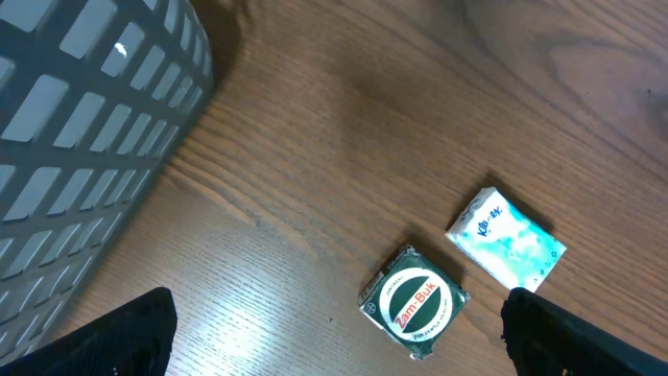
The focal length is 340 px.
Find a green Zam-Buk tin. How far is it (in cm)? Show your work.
Position in the image: (411, 301)
Edge pixels: (380, 271), (443, 329)
Size in pixels = √((443 − 380)² + (329 − 271)²) = 86 px
Real size ≈ 6.4 cm
Depth = focal length × real size ÷ size in pixels = 340 × 6.4 ÷ 86 = 25.3 cm
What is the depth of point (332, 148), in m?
0.288
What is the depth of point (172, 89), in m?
0.210
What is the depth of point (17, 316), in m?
0.197
